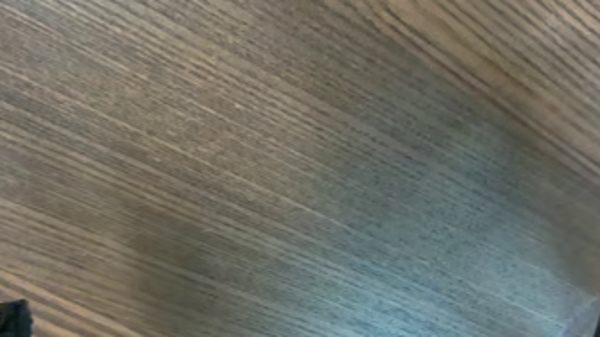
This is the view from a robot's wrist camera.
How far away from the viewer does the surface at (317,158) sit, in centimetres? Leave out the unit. 17.0
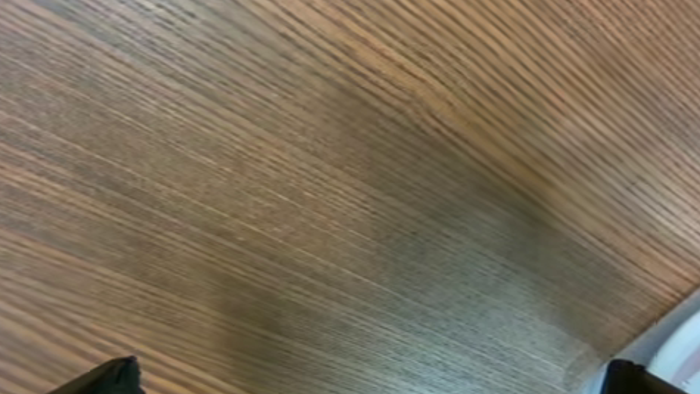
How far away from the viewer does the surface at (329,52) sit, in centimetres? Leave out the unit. 14.5
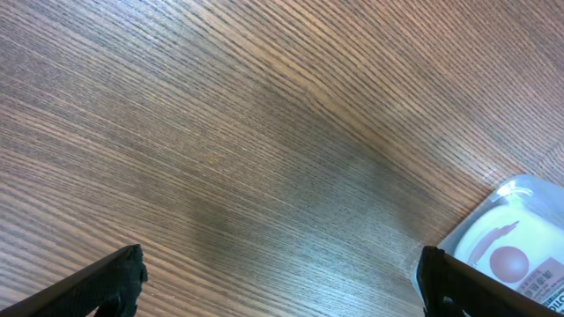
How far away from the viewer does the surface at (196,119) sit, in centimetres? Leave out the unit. 15.1
